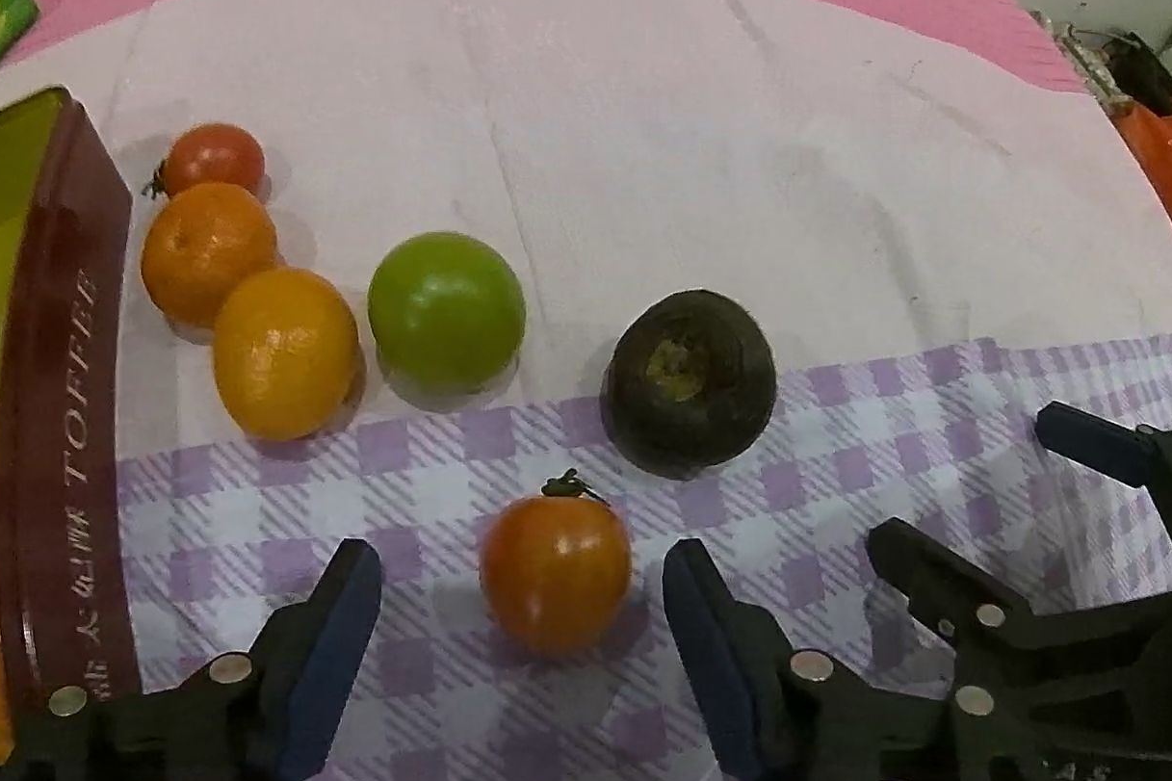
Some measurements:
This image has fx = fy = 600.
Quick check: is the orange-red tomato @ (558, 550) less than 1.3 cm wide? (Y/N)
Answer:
N.
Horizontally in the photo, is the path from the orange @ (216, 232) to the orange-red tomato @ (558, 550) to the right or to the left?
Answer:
Right.
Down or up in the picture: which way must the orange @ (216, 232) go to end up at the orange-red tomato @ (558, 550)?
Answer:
Down.
